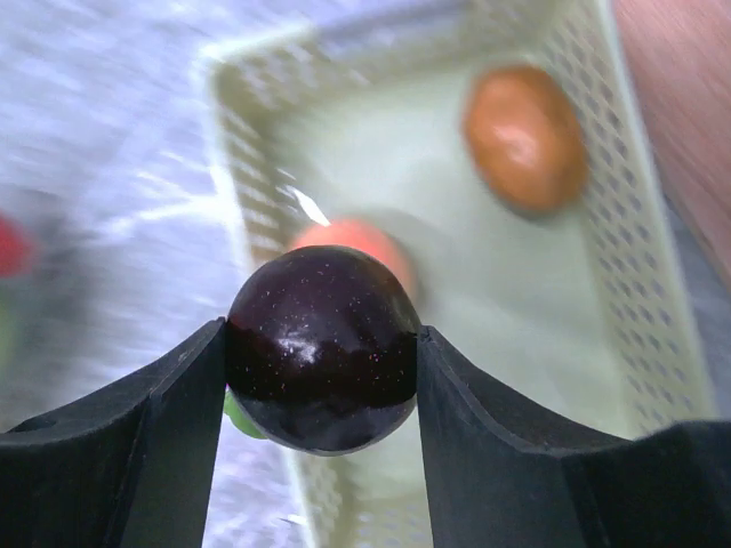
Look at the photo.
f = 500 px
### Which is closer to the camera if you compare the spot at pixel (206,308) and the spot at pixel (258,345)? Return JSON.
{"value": "spot at pixel (258,345)"}

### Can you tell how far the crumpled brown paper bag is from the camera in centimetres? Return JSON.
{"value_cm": null}

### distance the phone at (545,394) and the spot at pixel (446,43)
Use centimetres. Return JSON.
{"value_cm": null}

